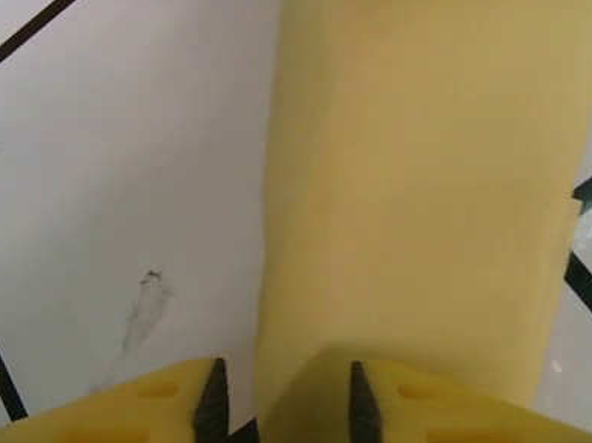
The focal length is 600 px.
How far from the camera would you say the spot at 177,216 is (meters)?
0.117 m
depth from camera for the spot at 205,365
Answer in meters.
0.090 m
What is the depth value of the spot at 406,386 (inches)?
3.3 in
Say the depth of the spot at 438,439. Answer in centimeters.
7.0 cm
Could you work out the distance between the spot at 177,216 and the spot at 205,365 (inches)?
1.4 in
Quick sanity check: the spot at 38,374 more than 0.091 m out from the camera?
yes
